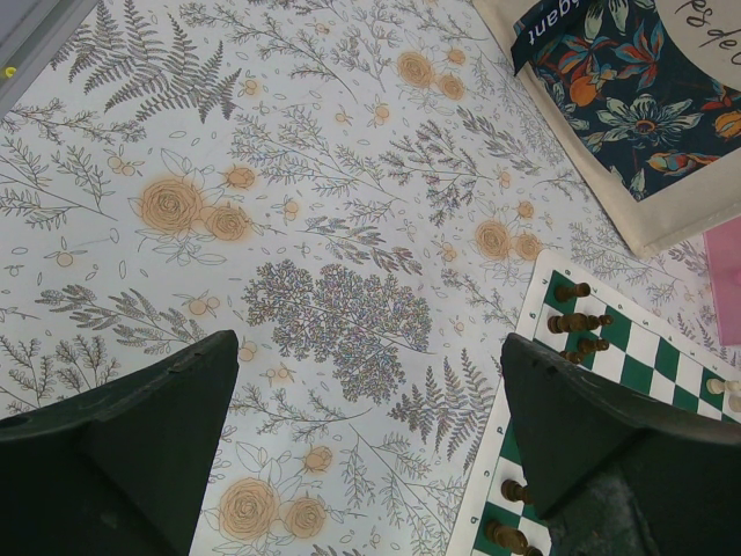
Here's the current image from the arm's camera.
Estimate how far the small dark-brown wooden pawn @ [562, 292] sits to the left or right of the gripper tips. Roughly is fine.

7 inches right

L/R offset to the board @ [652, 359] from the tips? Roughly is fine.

12 inches right

